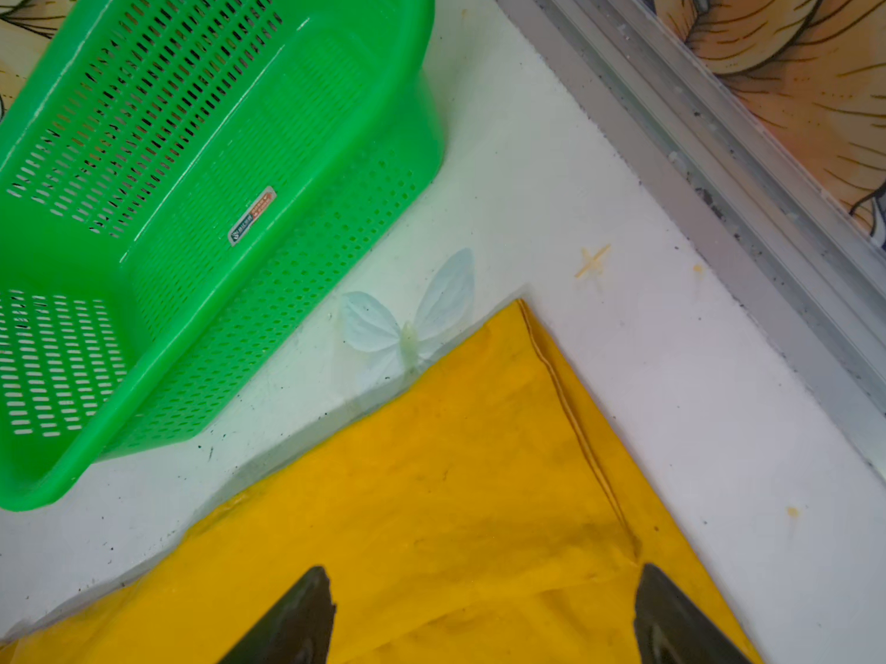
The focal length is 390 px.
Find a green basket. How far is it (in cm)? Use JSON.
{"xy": [217, 142], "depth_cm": 34.0}
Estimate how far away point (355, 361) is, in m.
0.272
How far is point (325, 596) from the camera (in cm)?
8.5
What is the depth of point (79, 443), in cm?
20.6
